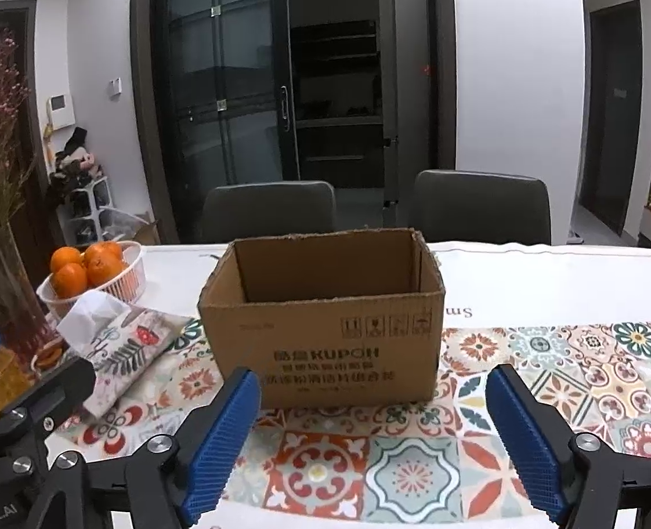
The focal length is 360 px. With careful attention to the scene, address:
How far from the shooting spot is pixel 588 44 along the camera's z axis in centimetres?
230.9

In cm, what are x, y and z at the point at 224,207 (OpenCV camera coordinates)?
(-26.5, -14.6, 89.8)

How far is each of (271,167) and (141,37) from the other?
104.6 cm

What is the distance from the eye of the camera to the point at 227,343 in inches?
13.33

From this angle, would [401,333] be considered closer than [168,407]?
Yes

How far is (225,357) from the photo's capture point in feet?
1.138

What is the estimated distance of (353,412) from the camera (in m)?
0.372

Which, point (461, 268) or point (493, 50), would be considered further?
point (493, 50)

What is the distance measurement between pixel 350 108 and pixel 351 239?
3160 mm

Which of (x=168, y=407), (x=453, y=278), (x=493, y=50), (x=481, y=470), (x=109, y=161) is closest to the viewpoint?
(x=481, y=470)

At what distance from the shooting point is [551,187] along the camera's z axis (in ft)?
4.426

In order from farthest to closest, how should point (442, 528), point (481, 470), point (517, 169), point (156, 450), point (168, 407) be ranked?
1. point (517, 169)
2. point (168, 407)
3. point (481, 470)
4. point (442, 528)
5. point (156, 450)

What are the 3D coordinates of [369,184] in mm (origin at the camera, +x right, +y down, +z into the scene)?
(422, -788, 3455)

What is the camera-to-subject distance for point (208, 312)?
32.2 centimetres

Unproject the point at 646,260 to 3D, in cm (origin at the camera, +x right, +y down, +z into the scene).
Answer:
(72.3, -1.7, 57.0)

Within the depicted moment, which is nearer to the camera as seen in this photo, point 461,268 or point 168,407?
point 168,407

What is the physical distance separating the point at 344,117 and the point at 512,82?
2.176 m

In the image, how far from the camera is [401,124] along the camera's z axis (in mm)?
1598

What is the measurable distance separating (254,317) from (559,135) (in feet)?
5.035

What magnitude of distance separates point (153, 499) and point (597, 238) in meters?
3.139

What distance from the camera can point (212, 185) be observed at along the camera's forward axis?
1819mm

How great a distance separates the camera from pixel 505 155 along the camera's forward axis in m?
1.339

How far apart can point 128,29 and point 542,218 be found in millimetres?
2038
